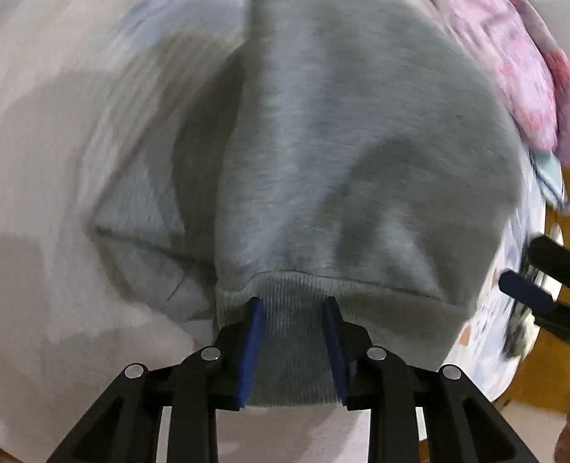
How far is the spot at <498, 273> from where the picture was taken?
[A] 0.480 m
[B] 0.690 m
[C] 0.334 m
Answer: [C]
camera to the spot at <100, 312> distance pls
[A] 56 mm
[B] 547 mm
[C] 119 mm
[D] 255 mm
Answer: [C]
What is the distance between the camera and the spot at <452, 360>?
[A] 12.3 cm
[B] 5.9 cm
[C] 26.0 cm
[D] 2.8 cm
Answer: [C]
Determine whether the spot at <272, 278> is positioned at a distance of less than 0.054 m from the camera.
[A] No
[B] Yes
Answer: [A]
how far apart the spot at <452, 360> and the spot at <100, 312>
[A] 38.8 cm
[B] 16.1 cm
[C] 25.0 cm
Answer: [A]
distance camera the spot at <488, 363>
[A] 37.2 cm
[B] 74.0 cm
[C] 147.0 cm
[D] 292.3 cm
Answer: [A]
